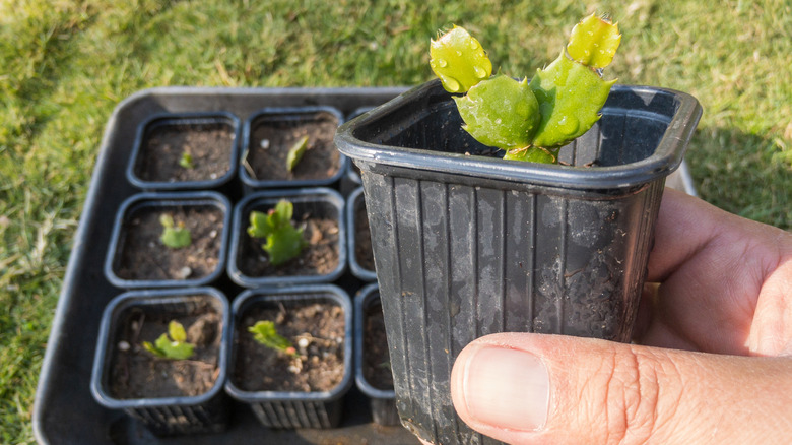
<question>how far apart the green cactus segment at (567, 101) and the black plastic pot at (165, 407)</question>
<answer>224 millimeters</answer>
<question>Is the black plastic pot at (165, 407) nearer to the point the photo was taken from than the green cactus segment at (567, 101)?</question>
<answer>no</answer>
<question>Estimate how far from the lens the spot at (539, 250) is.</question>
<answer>257 millimeters</answer>
